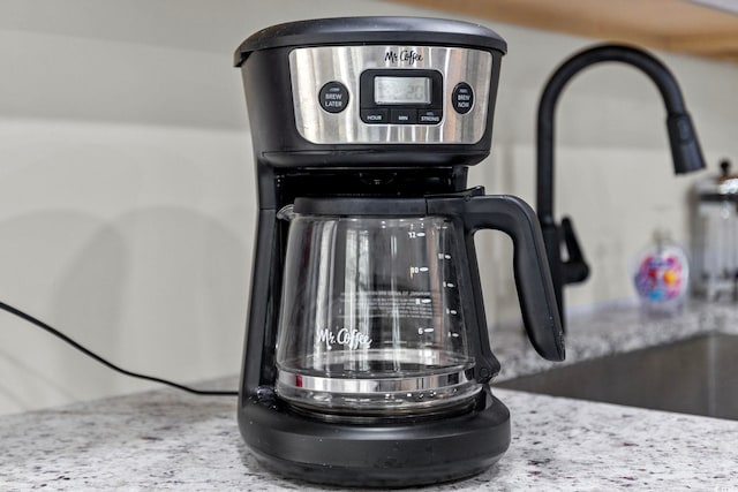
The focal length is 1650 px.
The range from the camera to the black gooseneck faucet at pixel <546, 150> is 192 centimetres.
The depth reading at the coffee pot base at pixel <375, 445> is 121 centimetres.
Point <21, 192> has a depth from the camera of 148 centimetres.
